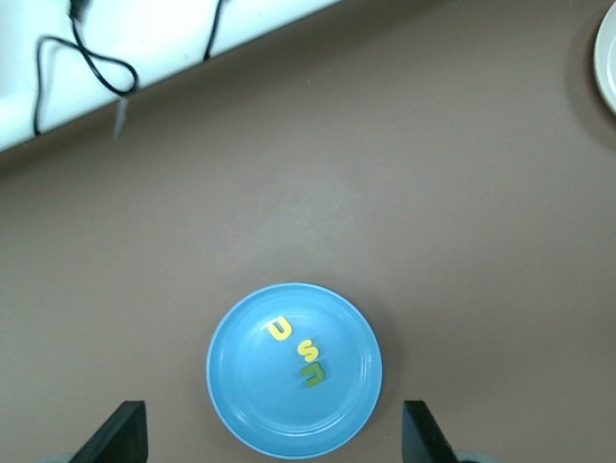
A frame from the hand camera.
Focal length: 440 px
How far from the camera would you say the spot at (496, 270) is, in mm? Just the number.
508
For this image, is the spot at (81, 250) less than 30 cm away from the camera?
no
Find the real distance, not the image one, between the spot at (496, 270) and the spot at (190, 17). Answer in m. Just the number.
0.483
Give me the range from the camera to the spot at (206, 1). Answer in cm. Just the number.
54.3
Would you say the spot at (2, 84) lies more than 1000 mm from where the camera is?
no
